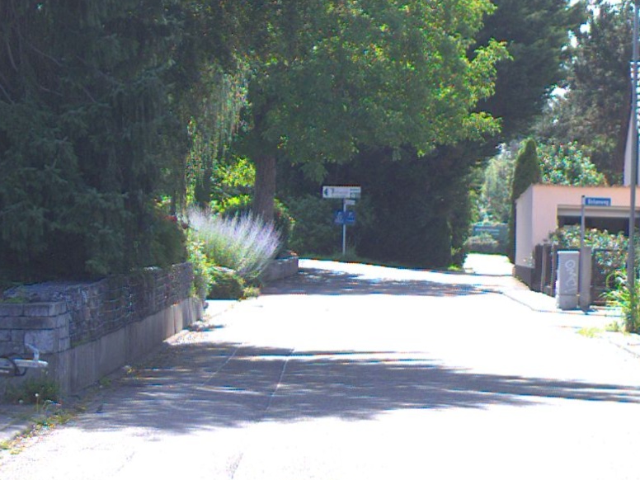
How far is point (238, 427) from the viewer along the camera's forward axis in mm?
19820

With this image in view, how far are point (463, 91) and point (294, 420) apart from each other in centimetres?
5434

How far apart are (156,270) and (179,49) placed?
440 cm

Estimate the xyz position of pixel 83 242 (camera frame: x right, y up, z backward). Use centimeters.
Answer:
(-244, -2, -2916)

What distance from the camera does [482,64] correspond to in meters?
76.9

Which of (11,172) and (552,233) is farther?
(552,233)

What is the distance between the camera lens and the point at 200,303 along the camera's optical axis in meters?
38.7

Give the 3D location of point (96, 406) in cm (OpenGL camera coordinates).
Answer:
(-174, -129, -2199)

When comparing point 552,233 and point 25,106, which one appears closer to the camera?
point 25,106

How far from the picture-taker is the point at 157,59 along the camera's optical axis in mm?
29384

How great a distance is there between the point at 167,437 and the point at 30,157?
9056mm

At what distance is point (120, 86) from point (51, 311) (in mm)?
5696

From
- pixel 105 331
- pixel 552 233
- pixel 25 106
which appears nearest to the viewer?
pixel 105 331

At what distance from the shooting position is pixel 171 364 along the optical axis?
28587mm

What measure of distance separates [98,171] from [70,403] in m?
6.46

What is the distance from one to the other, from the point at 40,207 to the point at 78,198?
0.58m

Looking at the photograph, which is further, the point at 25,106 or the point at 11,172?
the point at 11,172

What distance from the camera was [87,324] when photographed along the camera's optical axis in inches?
927

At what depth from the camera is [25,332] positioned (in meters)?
23.1

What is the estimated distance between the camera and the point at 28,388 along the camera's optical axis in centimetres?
2312

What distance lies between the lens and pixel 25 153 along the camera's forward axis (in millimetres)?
28826

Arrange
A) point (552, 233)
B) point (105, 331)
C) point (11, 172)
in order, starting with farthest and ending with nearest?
point (552, 233) → point (11, 172) → point (105, 331)

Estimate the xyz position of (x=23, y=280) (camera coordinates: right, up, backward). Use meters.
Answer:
(-2.90, -0.39, -27.60)
